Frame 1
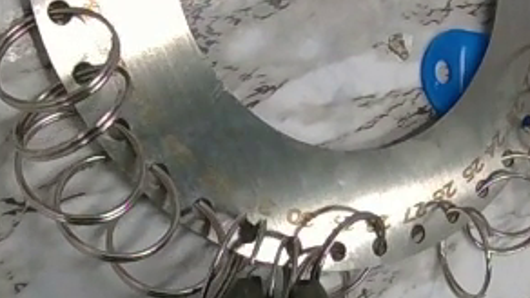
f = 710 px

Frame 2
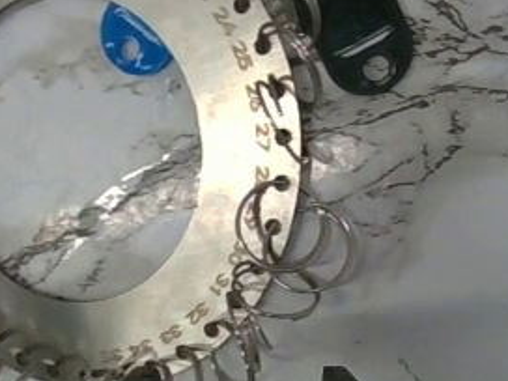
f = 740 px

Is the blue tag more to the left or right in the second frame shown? left
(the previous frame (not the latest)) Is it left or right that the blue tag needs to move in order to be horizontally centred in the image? left
